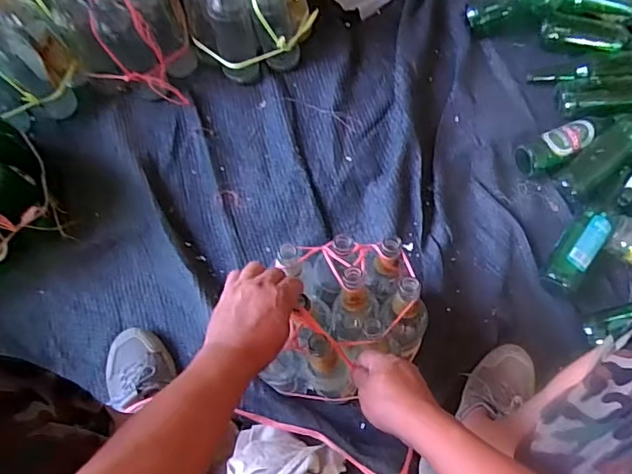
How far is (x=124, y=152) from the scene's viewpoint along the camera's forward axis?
3.140ft

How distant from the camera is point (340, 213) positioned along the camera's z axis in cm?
92.5

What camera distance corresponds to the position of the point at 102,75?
103.1 cm

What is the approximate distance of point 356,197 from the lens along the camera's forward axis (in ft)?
3.05

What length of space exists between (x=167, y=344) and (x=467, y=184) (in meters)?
0.61

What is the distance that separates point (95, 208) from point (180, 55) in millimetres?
333

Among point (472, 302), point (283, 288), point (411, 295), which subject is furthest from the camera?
point (472, 302)

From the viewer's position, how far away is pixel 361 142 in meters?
0.97

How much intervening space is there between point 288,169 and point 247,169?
0.256 feet

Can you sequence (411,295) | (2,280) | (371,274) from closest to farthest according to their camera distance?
(411,295) → (371,274) → (2,280)

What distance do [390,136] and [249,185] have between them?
0.28m

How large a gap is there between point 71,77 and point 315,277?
0.64 metres

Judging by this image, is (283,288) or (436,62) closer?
(283,288)

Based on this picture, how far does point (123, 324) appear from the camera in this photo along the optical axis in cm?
89.1

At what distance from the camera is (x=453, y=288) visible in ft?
2.83

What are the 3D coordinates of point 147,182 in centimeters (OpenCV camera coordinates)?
(-29.4, -9.2, 94.6)

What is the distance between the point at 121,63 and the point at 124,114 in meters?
0.10

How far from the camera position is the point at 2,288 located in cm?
94.7

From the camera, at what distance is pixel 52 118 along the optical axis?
3.476 feet

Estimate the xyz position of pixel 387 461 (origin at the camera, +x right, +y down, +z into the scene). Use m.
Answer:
(0.112, 0.349, 0.739)

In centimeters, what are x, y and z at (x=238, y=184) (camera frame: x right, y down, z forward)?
(-13.6, -9.0, 95.2)

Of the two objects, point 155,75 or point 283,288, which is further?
point 155,75

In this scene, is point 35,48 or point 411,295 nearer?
point 411,295
